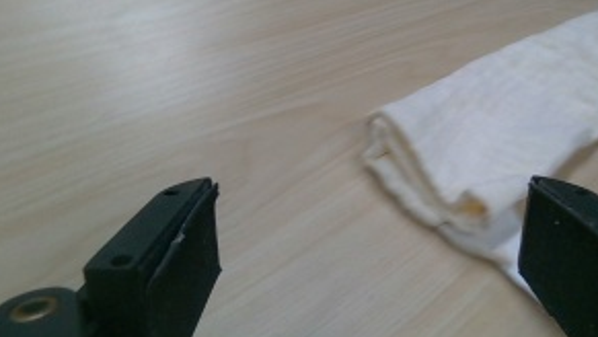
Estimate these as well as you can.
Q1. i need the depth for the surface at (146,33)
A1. That's 26.3 cm.

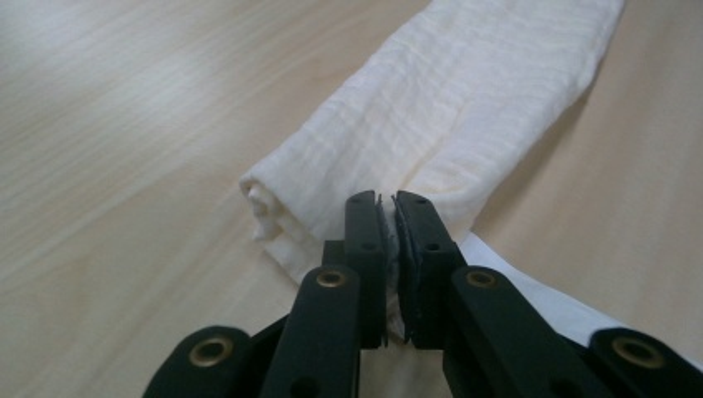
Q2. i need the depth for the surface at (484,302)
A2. That's 6.3 cm.

